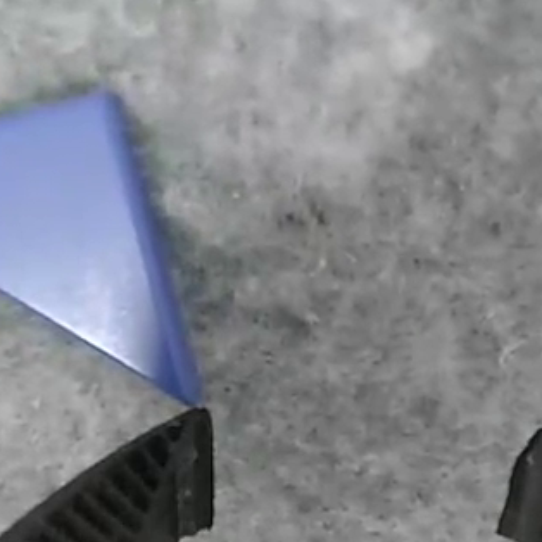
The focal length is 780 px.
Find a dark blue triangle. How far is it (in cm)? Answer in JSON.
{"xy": [30, 216], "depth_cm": 11.9}
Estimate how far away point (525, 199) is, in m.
0.127
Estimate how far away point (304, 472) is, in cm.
13.4
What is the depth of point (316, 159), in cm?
12.5
